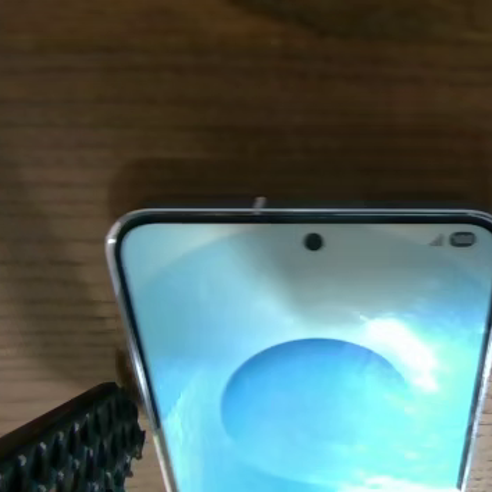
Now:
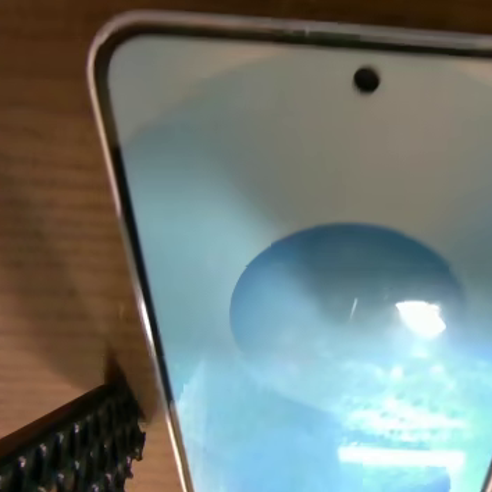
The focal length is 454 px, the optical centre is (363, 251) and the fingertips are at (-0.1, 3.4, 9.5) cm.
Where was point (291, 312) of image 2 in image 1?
[272, 407]
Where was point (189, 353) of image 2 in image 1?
[188, 440]
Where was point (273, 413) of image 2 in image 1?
[262, 488]
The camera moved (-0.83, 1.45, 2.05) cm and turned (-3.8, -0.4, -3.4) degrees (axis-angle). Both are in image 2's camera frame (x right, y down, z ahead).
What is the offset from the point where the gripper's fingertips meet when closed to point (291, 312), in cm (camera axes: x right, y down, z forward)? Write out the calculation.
Match in image 1: (272, 407)
Lens distortion: small
Corrected for the turn = (272, 407) rotated by (3.8, 0.4, 3.4) degrees = (269, 368)
Parallax in y = 368 − 312 = 56 px
Pixels from centre = 368 − 251 = 117 px
Depth = (focal length × move down − pixels from centre × move ahead) ÷ parallax = (454 × 1.45 − 117 × 2.05) ÷ 56 = (658.3 − 239.85) ÷ 56 = 418.45 ÷ 56 = 7.5 cm
Right of the camera = (x − centre x) × depth ÷ focal length = (291 − 363) × 7.5 ÷ 454 = -1.2 cm
Down from the camera = (y − centre y) × depth ÷ focal length = (312 − 251) × 7.5 ÷ 454 = 1.0 cm
Offset = (right, down, depth) − fingertips = (-1.2, 1.0, 7.5) − (-0.1, 3.4, 9.5) = (-1.1, -2.4, -2.0) cm
If I closed now, would that point be between the fingertips? no
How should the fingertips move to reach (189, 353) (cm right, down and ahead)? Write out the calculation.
Match in image 1: (188, 440)
Lens distortion: small
Corrected for the turn = (188, 440) rotated by (3.8, 0.4, 3.4) degrees = (186, 395)
Parallax in y = 395 − 353 = 42 px
Pixels from centre = 395 − 251 = 144 px
Depth = (focal length × move down − pixels from centre × move ahead) ÷ parallax = (454 × 1.45 − 144 × 2.05) ÷ 42 = (658.3 − 295.2) ÷ 42 = 363.1 ÷ 42 = 8.6 cm
Right of the camera = (x − centre x) × depth ÷ focal length = (189 − 363) × 8.6 ÷ 454 = -3.3 cm
Down from the camera = (y − centre y) × depth ÷ focal length = (353 − 251) × 8.6 ÷ 454 = 1.9 cm
Offset = (right, down, depth) − fingertips = (-3.3, 1.9, 8.6) − (-0.1, 3.4, 9.5) = (-3.2, -1.5, -0.9) cm
If I closed now, would that point be between the fingertips? maybe
